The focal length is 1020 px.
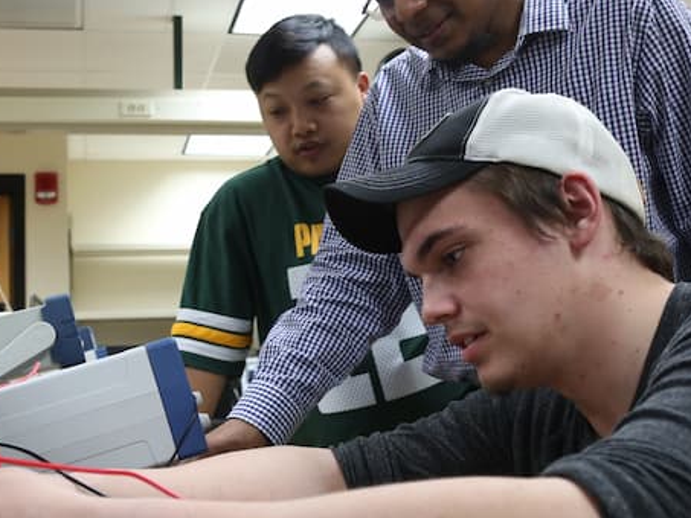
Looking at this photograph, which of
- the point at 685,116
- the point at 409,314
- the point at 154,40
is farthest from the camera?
the point at 154,40

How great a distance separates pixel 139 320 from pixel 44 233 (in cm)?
124

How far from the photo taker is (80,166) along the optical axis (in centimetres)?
777

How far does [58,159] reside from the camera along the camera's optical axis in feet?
21.1

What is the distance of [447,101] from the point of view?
1447 mm

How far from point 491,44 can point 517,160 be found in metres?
0.62

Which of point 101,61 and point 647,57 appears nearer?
point 647,57

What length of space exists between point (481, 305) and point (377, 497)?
0.31m

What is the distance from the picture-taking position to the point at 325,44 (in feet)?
6.27

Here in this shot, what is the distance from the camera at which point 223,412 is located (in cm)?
322

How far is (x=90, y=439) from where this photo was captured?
111 cm

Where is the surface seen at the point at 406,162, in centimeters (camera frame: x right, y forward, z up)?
(5, 89, 8)

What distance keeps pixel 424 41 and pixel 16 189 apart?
17.6ft

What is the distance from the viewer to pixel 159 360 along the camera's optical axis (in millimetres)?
1155

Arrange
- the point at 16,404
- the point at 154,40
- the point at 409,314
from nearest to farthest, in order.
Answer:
the point at 16,404 < the point at 409,314 < the point at 154,40

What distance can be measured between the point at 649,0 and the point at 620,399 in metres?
0.70

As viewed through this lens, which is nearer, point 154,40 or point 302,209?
point 302,209

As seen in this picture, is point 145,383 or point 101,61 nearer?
point 145,383

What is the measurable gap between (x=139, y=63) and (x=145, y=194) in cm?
243

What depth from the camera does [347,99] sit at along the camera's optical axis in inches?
75.3

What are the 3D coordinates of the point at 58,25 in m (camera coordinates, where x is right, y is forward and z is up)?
(-1.35, 4.86, 1.10)

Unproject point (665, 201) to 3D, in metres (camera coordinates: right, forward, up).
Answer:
(0.42, 1.31, 0.07)

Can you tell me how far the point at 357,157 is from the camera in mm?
1580
